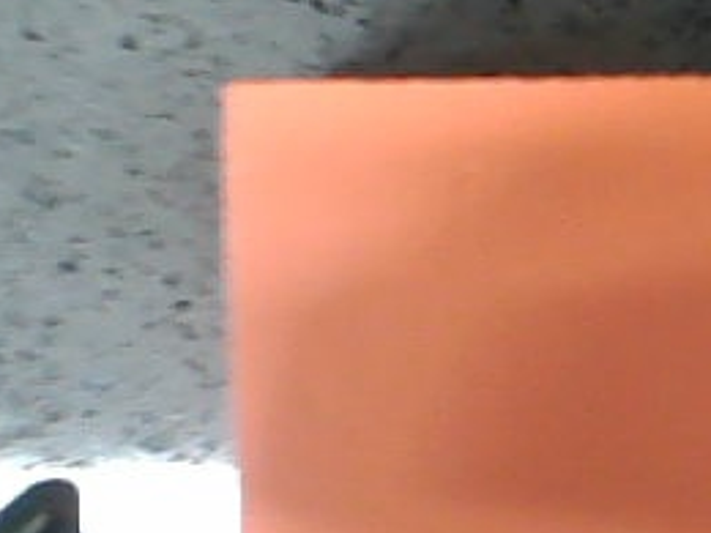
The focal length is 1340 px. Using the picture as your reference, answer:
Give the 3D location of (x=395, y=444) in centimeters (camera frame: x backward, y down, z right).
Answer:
(-15.4, 2.0, 0.5)

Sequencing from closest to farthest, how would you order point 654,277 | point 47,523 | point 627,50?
point 47,523 < point 654,277 < point 627,50

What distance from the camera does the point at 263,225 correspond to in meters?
0.153

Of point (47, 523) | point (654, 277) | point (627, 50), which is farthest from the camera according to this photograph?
point (627, 50)

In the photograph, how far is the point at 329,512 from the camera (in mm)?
155

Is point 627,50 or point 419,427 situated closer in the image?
point 419,427

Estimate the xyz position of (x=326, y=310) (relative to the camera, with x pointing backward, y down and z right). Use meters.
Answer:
(-0.153, 0.005, -0.003)

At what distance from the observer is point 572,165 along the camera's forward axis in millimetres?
149

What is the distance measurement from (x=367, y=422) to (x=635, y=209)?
39 millimetres

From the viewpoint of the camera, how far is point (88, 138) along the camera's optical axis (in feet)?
0.703

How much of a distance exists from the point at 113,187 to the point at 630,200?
9.5 cm

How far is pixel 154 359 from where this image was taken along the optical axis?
0.217 meters

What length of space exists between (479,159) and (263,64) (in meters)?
0.069

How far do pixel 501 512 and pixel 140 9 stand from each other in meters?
0.102

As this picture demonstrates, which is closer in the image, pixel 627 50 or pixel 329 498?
pixel 329 498

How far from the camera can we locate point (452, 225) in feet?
0.496

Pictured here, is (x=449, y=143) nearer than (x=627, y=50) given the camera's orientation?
Yes

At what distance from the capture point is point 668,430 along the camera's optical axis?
0.496 ft

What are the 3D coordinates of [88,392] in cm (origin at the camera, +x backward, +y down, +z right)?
(-21.8, 2.0, -4.1)

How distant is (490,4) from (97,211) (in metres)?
0.069

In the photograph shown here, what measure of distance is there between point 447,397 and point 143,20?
90mm

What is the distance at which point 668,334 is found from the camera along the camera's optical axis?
150mm

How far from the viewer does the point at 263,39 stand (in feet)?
0.690
